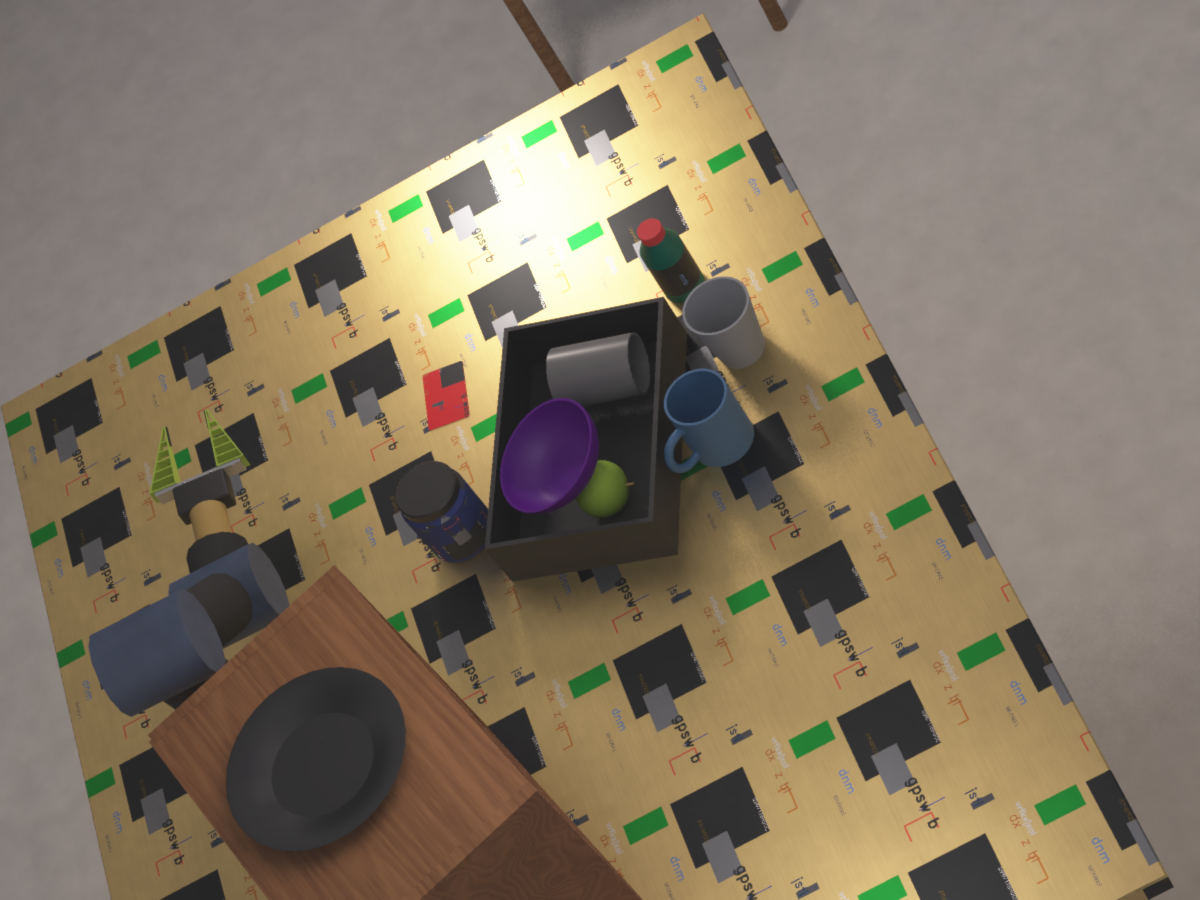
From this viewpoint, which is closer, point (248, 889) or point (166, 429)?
point (248, 889)

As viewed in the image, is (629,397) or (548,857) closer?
(548,857)

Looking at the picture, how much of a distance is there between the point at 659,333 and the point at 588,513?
222mm

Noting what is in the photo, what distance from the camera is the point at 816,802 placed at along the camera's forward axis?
2642 millimetres

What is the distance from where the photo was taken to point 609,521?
2928 mm

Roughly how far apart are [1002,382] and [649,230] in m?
1.103

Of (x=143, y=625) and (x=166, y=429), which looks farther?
(x=166, y=429)

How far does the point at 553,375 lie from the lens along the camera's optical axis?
9.671 ft

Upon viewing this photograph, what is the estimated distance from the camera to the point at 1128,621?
3634 millimetres

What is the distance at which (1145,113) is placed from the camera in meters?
4.092

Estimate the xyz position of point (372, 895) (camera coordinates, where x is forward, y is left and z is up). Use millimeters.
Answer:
(2361, 206, -403)

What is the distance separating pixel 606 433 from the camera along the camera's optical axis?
9.830 ft

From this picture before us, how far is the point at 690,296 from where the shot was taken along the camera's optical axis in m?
2.943

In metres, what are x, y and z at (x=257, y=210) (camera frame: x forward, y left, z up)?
(4.765, 0.626, 0.438)

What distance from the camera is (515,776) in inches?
93.27

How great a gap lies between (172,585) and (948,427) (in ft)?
4.658

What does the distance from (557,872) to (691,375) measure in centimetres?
66.9
